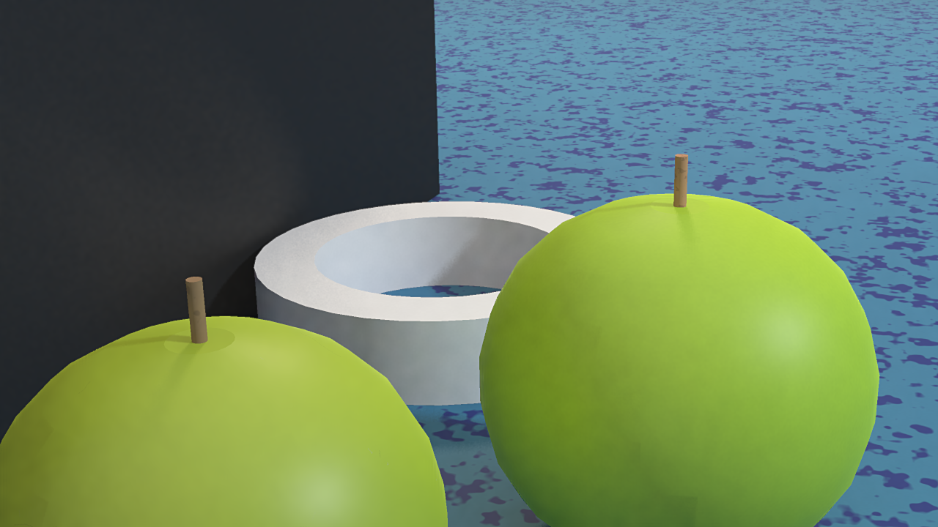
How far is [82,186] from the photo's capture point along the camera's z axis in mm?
314

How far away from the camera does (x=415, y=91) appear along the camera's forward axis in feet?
1.64

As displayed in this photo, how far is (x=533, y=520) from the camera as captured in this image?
0.924 feet

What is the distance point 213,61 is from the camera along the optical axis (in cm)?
36.3

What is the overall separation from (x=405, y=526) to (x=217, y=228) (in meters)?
0.20

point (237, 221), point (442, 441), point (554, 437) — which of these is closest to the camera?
point (554, 437)

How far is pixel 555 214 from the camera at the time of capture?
16.48 inches

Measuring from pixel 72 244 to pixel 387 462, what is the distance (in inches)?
5.96

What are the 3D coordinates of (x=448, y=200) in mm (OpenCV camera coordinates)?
(-8, -26, 524)

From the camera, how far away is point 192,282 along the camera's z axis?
19.5 centimetres

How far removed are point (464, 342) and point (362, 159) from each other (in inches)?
5.71

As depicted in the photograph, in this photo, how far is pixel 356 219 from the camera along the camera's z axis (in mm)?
418

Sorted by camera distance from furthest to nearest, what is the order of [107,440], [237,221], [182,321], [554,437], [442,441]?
[237,221]
[442,441]
[554,437]
[182,321]
[107,440]

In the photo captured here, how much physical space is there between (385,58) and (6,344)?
0.702ft

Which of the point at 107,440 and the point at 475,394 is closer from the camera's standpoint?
the point at 107,440

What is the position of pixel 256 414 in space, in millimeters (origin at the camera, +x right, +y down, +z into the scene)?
(-31, 22, 185)

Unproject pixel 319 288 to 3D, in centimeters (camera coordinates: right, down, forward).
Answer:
(-4.2, 0.7, 35.7)

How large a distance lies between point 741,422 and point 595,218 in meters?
0.05

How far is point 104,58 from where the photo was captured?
317 millimetres

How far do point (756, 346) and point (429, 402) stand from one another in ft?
0.43

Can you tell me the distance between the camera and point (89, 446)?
0.18 m

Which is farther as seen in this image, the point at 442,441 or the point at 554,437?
the point at 442,441

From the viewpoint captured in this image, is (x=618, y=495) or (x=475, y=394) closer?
(x=618, y=495)
